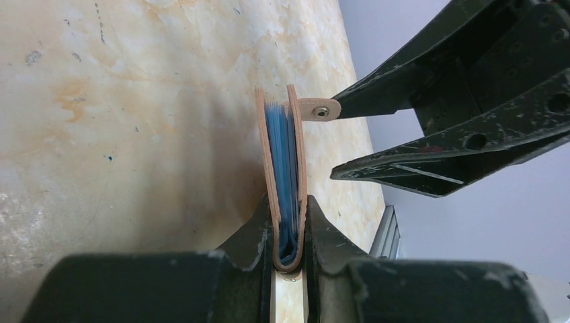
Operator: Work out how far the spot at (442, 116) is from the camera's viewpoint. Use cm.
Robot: Approx. 19 centimetres
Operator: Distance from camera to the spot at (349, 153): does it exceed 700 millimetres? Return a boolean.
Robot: False
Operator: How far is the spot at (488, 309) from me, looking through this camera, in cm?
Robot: Approx. 3 centimetres
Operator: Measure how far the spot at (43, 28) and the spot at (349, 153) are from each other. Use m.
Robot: Approx. 0.35 metres
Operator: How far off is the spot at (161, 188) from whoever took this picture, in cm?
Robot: Approx. 12 centimetres
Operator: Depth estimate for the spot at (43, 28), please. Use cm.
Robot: Approx. 9 centimetres
